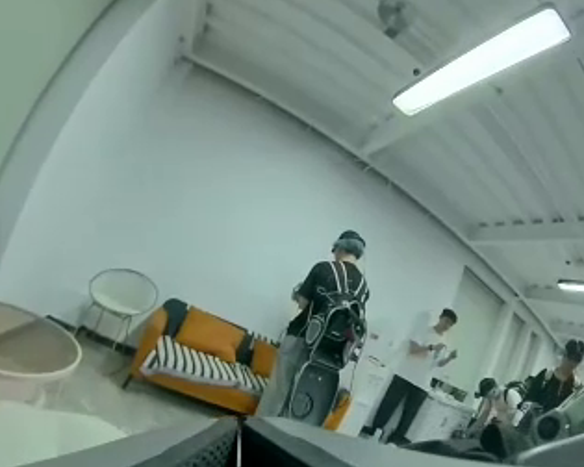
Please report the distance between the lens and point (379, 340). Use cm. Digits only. 269
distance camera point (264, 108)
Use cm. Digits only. 273
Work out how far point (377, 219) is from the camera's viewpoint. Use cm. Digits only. 307
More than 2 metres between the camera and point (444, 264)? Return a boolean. true
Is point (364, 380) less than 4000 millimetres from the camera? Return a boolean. true
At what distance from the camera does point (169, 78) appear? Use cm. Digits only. 238
